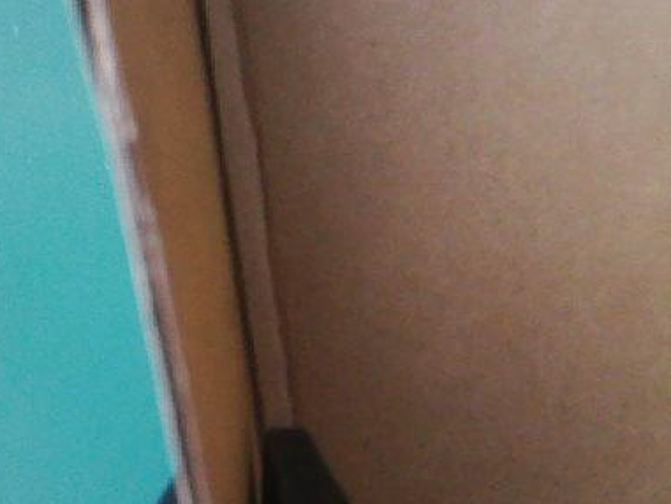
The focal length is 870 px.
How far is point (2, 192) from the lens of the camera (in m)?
0.397

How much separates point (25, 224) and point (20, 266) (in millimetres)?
25

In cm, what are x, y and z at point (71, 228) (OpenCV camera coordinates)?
(-11.5, -1.0, 37.1)

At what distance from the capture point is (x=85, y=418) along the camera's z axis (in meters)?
0.407

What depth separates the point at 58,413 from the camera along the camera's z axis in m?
0.420

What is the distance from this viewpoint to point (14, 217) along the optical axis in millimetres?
397

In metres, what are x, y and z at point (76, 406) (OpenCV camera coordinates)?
(-0.125, 0.074, 0.410)

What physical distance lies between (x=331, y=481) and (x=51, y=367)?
0.343 m

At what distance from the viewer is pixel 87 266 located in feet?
1.219

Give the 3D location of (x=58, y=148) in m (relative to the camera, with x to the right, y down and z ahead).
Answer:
(-0.117, -0.044, 0.361)

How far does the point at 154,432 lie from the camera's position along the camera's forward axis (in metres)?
0.376

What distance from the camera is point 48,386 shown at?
0.421m

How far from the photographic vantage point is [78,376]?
0.401 metres

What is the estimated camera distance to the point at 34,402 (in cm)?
43.2

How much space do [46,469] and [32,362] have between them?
63mm

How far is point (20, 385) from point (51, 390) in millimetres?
28
